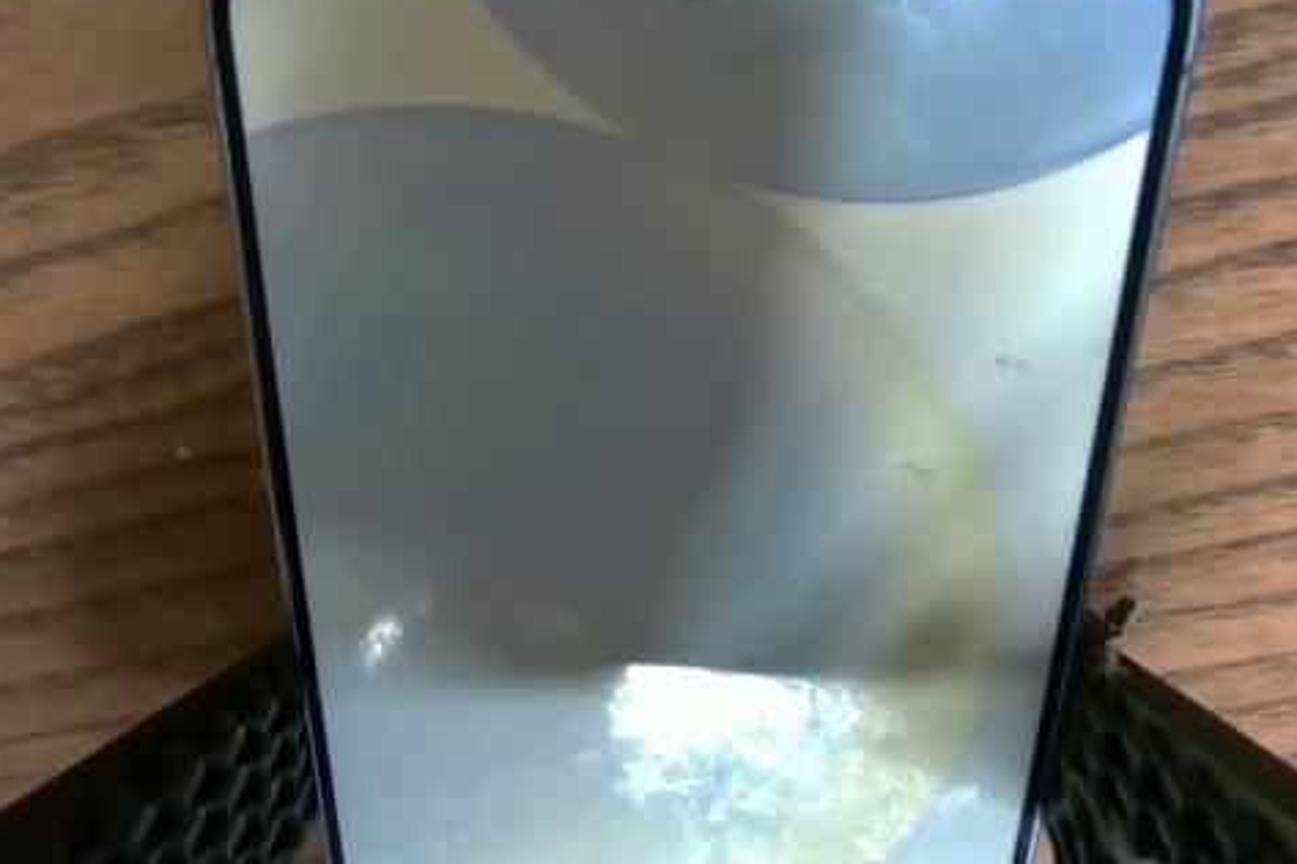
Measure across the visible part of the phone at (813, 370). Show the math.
Real size: about 7.4 cm
Edges: (256, 370), (1131, 370)
Size in the image = 1131 - 256 = 875 px
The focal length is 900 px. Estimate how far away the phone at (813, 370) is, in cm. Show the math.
Depth = focal length * real size / size in the image = 900 * 7.4 / 875 = 7.6 cm
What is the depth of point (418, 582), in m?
0.08
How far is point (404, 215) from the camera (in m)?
0.07
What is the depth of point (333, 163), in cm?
6.9
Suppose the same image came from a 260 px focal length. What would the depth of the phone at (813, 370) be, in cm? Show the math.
Depth = focal length * real size / size in the image = 260 * 7.4 / 875 = 2.2 cm
